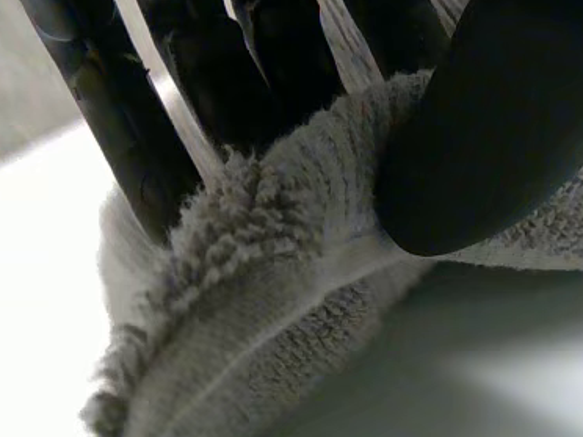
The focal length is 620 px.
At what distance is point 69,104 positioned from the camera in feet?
2.356

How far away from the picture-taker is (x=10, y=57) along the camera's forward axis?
2.226 ft

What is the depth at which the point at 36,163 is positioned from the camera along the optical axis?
653mm

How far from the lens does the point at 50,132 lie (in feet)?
2.327
